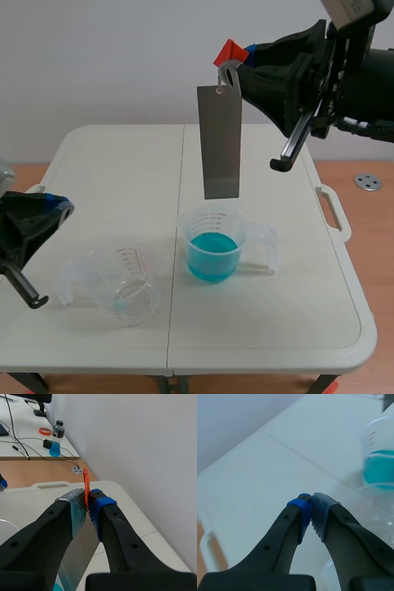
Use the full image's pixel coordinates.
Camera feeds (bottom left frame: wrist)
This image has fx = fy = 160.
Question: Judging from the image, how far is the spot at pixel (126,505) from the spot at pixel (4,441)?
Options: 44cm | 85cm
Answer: 85cm

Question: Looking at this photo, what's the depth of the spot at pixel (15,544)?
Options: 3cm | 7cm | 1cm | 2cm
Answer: 7cm

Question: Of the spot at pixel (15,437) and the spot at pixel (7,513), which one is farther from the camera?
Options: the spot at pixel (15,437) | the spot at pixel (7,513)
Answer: the spot at pixel (15,437)

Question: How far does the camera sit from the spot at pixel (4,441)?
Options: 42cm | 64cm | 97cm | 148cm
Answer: 97cm

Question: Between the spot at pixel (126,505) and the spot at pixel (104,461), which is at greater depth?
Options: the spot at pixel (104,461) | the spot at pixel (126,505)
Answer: the spot at pixel (104,461)

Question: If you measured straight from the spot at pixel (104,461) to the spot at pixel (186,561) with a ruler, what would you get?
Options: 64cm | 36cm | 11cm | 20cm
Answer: 64cm

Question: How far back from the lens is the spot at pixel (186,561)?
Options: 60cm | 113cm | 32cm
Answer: 60cm

